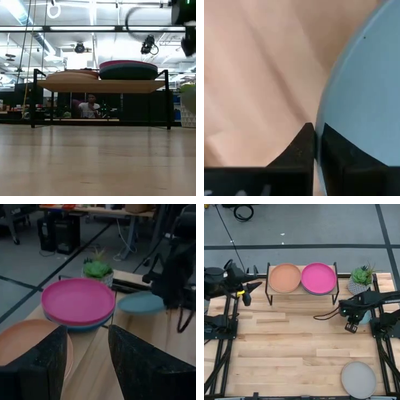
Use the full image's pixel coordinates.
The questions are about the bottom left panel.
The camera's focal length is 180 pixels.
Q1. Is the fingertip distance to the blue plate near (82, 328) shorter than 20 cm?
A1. nope

